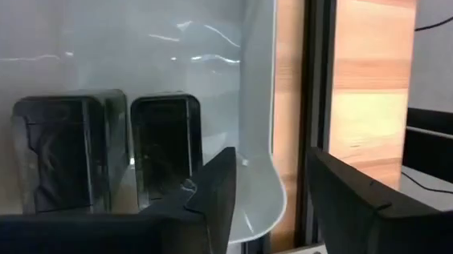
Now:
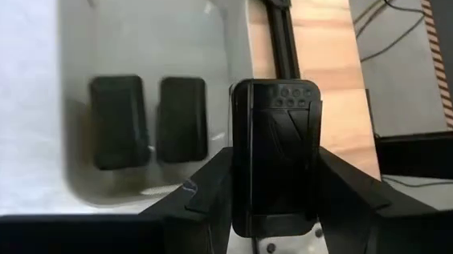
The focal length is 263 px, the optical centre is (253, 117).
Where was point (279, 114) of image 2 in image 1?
moved
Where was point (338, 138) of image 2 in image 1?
[360, 147]
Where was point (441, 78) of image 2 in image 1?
out of view
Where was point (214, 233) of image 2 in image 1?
on the gripper
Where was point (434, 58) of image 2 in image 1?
out of view
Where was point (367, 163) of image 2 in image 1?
[389, 177]
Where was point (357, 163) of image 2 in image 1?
[376, 176]
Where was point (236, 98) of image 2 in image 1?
moved
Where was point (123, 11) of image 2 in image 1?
out of view
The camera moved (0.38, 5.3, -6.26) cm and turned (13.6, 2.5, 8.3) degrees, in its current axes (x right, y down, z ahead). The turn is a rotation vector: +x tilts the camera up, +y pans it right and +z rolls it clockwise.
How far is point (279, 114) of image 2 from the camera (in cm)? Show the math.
Same point in image 1: it moved, so can't triangulate
Depth ≈ 9.2 cm
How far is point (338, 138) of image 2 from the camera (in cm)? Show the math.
Same point in image 1: (360, 147)
Lens distortion: small
With the camera's turn undone = (360, 147) rotated by (-13.6, -2.5, -8.3) degrees = (360, 196)
Shift in y = 196 − 138 = 58 px
Pixels from centre = 196 − 117 = 79 px
Depth = (focal length × move down − pixels from centre × move ahead) ÷ shift = (263 × 5.3 − 79 × (-6.26)) ÷ 58 = (1393.9 − (-494.54)) ÷ 58 = 1888.44 ÷ 58 = 32.6 cm
